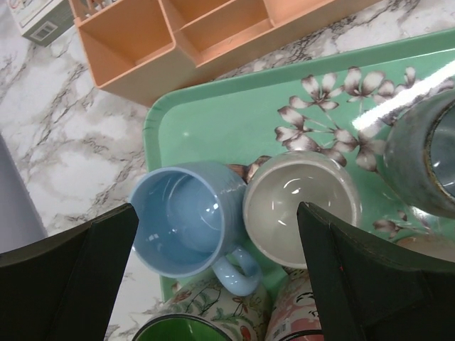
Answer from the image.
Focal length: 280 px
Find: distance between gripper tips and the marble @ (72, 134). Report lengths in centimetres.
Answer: 29.7
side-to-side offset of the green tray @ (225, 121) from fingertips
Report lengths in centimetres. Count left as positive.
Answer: -0.3
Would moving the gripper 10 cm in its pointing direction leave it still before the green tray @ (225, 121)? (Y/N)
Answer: Y.
